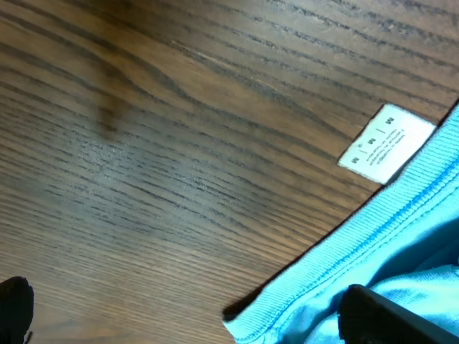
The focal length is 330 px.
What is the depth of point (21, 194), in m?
0.14
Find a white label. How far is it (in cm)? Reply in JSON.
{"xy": [385, 143], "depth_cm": 11.7}
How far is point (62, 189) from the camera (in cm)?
13.6
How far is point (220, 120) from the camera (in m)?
0.12
